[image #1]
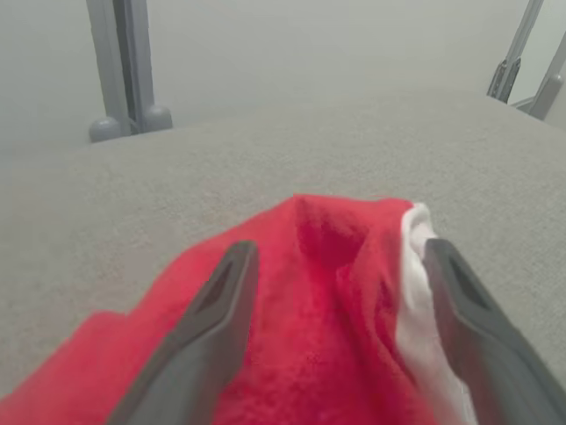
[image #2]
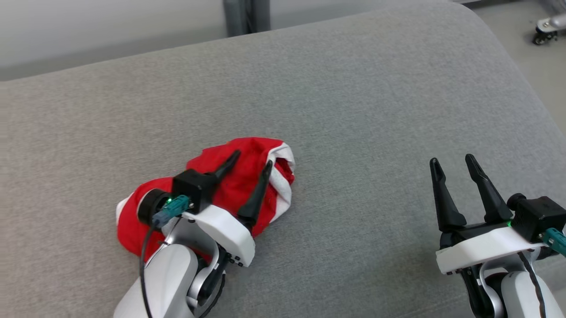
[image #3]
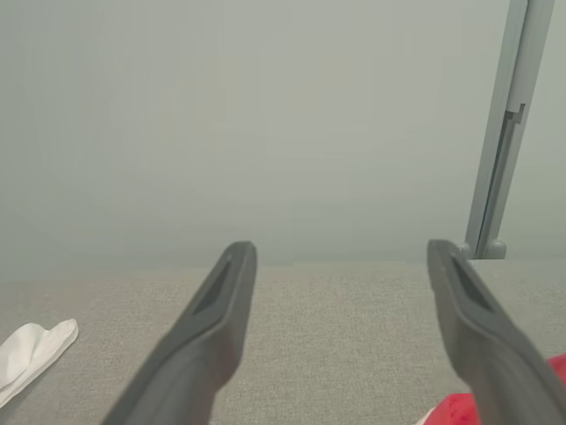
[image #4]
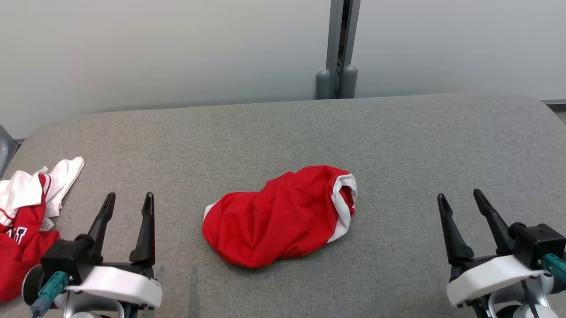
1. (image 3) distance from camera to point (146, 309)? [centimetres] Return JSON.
{"result_cm": 42.2}
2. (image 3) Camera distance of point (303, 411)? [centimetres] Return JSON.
{"result_cm": 29.0}
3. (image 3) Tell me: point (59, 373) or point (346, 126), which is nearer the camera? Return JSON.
{"result": "point (59, 373)"}
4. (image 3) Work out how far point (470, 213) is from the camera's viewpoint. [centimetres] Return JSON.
{"result_cm": 75.9}
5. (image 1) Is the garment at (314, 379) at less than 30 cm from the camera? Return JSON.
{"result": true}
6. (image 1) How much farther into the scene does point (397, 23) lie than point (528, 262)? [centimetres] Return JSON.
{"result_cm": 57.1}
